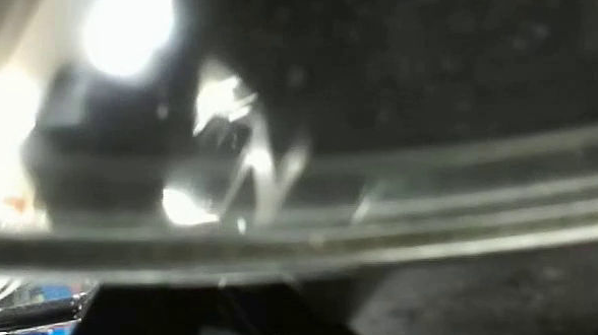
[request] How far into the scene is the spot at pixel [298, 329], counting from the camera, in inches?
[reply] 4.1
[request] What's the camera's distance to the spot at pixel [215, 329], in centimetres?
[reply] 11.7
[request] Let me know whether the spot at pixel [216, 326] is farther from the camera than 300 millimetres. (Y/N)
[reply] N
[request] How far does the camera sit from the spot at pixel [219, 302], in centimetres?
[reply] 12.3
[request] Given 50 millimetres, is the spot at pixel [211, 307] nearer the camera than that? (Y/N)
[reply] N
